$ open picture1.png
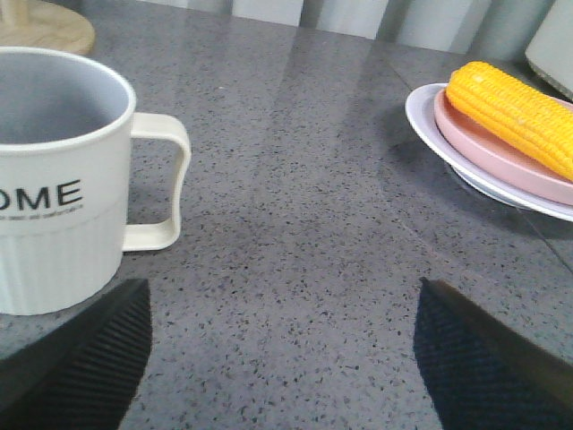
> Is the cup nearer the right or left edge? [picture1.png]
left
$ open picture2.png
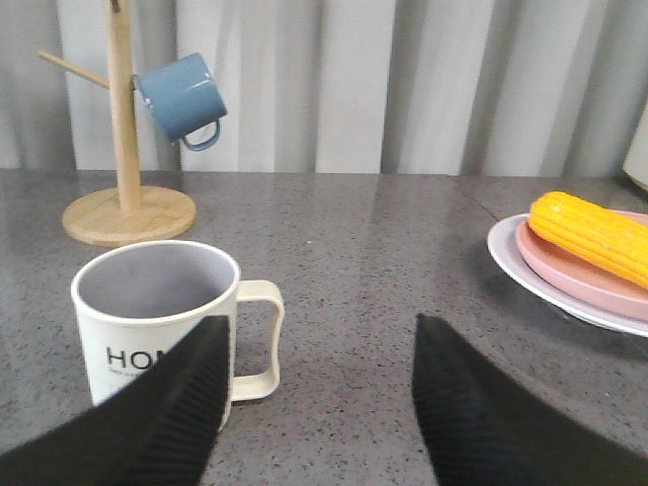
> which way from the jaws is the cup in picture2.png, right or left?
left
